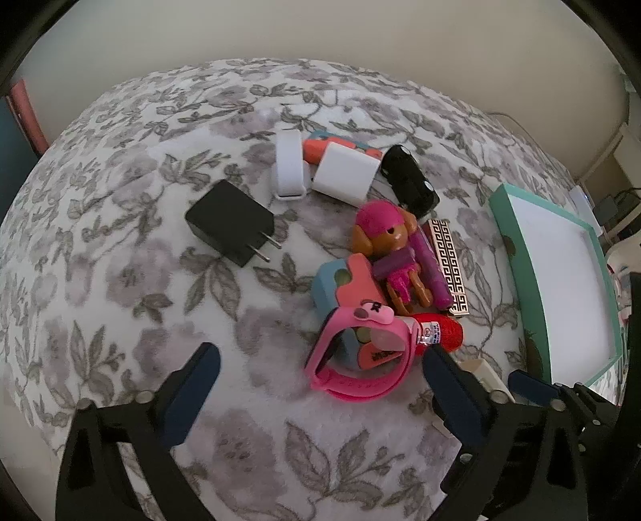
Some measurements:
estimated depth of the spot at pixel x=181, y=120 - 23.9 cm
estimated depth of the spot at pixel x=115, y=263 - 15.7 cm
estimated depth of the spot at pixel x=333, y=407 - 13.7 cm
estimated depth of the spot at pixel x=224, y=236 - 14.7 cm
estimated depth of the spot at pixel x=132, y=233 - 16.9 cm
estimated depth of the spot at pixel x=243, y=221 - 15.2 cm
